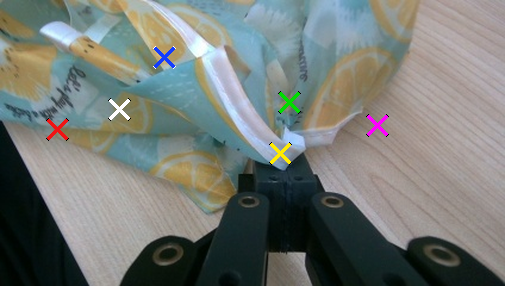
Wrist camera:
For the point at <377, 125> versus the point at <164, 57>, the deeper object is the point at <377, 125>.
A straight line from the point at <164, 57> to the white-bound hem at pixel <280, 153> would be 52 millimeters long.
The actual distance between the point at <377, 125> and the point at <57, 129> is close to 167 millimeters.
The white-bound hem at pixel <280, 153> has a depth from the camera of 87 millimeters.
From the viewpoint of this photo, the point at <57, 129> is 132 millimeters away.
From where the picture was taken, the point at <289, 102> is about 100 millimeters away.
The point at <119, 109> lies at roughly 116 millimeters from the camera.
